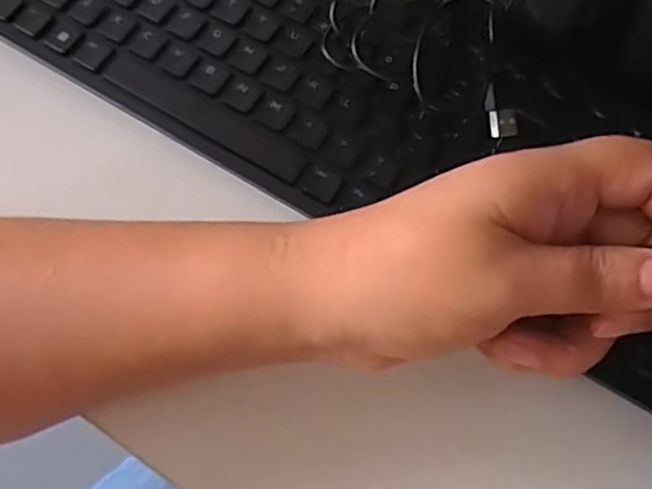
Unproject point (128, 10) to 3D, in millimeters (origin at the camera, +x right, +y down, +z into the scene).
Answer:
(-100, -119, 326)

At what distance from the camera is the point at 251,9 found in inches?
12.73

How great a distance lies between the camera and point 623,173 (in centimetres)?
19.2

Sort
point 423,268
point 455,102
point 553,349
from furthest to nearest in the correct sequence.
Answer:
point 455,102 → point 553,349 → point 423,268

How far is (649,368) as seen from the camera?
27.1 centimetres

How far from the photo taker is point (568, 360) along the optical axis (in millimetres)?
210

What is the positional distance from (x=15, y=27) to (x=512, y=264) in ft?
0.906

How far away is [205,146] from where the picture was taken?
304mm

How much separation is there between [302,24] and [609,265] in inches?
7.88

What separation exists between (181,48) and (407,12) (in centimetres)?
11.8

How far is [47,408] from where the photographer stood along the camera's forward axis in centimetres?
24.6

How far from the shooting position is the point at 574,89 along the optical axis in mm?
305

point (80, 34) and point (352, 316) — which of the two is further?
point (80, 34)

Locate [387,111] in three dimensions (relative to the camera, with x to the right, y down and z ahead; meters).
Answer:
(0.030, -0.064, 0.304)

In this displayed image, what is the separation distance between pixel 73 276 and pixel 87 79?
138mm

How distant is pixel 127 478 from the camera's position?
0.463m

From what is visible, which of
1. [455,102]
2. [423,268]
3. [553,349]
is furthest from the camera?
[455,102]

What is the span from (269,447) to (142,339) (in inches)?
3.64

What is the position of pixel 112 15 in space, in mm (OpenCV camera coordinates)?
(-107, -116, 324)

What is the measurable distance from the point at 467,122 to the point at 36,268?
19.1 cm

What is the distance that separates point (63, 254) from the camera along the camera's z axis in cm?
22.6

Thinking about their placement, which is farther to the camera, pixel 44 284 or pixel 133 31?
pixel 133 31
